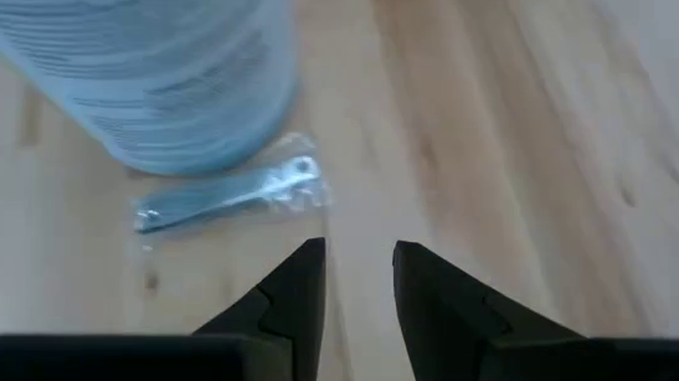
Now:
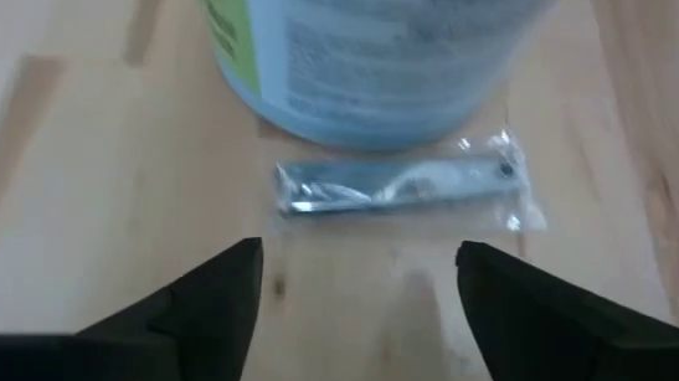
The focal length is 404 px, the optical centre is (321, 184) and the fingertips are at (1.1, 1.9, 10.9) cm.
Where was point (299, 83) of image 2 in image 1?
[123, 146]
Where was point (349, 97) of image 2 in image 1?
[166, 146]
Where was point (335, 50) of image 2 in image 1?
[126, 125]
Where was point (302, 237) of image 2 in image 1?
[162, 246]
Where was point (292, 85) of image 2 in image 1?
[120, 147]
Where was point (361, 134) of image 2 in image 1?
[200, 162]
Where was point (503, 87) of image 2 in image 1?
[299, 97]
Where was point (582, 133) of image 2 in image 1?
[364, 123]
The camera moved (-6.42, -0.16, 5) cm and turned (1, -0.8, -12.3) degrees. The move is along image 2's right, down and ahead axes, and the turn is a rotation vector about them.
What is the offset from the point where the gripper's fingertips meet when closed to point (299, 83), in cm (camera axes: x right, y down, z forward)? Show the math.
In image 1: (123, 146)
Lens distortion: small
With the camera's turn undone = (123, 146) rotated by (-1, 0.8, 12.3) degrees = (142, 113)
Shift in x = 142 - 299 = -157 px
Pixels from centre = 142 - 321 = -179 px
Depth = (focal length × move right - pixels from centre × move ahead) / shift = (404 × (-6.42) - (-179) × 5) / (-157) = (-2593.68 - (-895)) / (-157) = -1698.68 / (-157) = 10.8 cm
Right of the camera = (x - centre x) × depth / focal length = (299 - 321) × 10.8 / 404 = -0.6 cm
Down from the camera = (y - centre y) × depth / focal length = (83 - 184) × 10.8 / 404 = -2.7 cm
From the fingertips = (right, down, depth) - fingertips = (-0.6, -2.7, 10.8) - (1.1, 1.9, 10.9) = (-1.7, -4.6, -0.1) cm
Would the fingertips close on that exact spot? no
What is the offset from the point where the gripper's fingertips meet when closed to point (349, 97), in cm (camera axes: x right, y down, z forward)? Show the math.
In image 1: (166, 146)
Lens distortion: small
With the camera's turn undone = (166, 146) rotated by (-1, 0.8, 12.3) degrees = (184, 122)
Shift in x = 184 - 349 = -165 px
Pixels from centre = 184 - 321 = -137 px
Depth = (focal length × move right - pixels from centre × move ahead) / shift = (404 × (-6.42) - (-137) × 5) / (-165) = (-2593.68 - (-685)) / (-165) = -1908.68 / (-165) = 11.6 cm
Right of the camera = (x - centre x) × depth / focal length = (349 - 321) × 11.6 / 404 = 0.8 cm
Down from the camera = (y - centre y) × depth / focal length = (97 - 184) × 11.6 / 404 = -2.5 cm
From the fingertips = (right, down, depth) - fingertips = (0.8, -2.5, 11.6) - (1.1, 1.9, 10.9) = (-0.3, -4.4, 0.7) cm
Would the fingertips close on that exact spot? no
